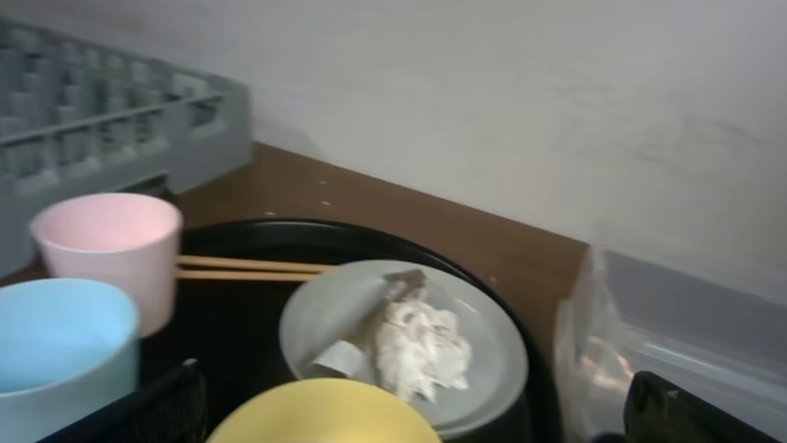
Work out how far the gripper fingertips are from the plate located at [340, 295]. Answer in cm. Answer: 29.3 centimetres
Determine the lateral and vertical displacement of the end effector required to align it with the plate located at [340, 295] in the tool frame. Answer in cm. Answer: left: 6.4 centimetres; down: 13.7 centimetres
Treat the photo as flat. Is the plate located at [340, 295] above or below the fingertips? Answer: above
